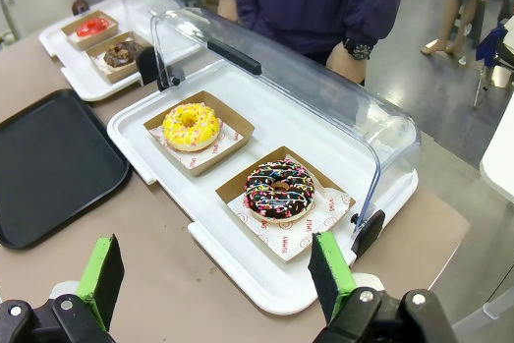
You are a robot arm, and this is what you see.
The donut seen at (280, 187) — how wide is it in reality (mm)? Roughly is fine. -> 90 millimetres
